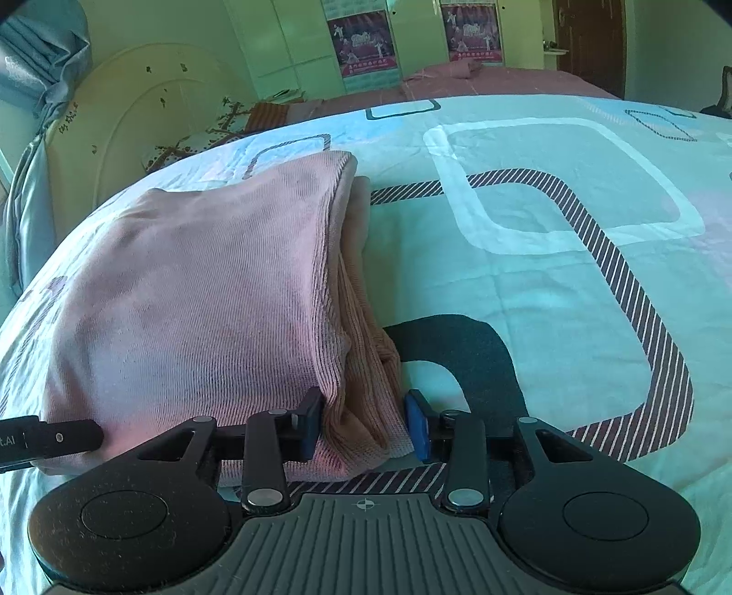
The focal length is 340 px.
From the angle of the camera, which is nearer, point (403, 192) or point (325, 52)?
point (403, 192)

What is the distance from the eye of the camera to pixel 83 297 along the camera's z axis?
16.9 cm

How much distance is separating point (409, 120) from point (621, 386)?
396mm

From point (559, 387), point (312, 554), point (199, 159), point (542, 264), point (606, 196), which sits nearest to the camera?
point (312, 554)

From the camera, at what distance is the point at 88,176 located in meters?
0.658

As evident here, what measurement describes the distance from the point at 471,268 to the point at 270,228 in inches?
4.90

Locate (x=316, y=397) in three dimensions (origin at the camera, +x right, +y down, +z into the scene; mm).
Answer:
(-16, 28, 113)

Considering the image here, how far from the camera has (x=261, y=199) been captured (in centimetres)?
21.1

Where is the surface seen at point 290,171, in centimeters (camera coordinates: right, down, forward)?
(-5.3, -10.4, 22.6)

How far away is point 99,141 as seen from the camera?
68.1cm

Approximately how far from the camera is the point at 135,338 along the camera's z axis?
15.0 centimetres

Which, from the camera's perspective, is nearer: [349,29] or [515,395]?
[515,395]

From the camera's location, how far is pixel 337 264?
16.4cm

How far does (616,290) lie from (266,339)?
0.659 feet

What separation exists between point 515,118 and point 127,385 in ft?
1.555

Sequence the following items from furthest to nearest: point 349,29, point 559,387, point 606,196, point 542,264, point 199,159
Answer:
point 349,29, point 199,159, point 606,196, point 542,264, point 559,387

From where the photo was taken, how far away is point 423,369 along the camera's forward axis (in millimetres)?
164

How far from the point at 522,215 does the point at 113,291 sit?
0.288 metres

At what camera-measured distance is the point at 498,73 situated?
4.297 feet

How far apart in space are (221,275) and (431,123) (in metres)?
0.336

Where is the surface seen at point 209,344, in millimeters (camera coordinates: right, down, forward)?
(-71, 13, 145)

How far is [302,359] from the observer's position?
0.139 meters

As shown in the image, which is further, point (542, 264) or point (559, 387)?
point (542, 264)
